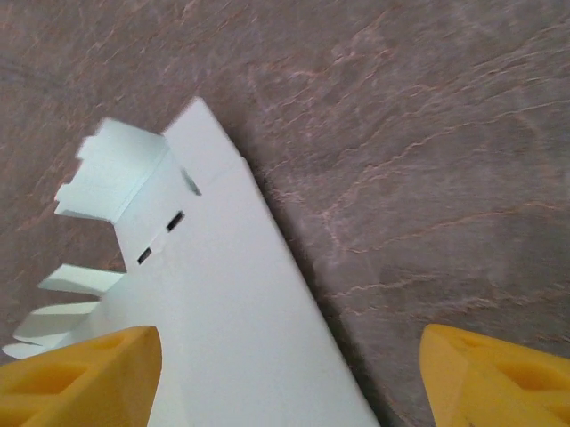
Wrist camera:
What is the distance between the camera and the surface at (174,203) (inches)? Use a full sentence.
The surface at (174,203) has a depth from the camera of 8.8 in.
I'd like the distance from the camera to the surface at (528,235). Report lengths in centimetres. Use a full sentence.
The z-distance from the camera to the surface at (528,235) is 12.4 cm.
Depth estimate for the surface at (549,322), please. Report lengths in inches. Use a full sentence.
Seen from the camera, the surface at (549,322) lies at a depth of 4.7 in.
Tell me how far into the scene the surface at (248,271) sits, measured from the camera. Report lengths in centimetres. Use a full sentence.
In camera coordinates, the surface at (248,271) has a depth of 18.4 cm.
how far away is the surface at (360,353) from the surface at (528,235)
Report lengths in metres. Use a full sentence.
distance from the surface at (528,235) to the surface at (360,353) is roughly 0.084 m
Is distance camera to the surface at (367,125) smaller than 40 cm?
yes
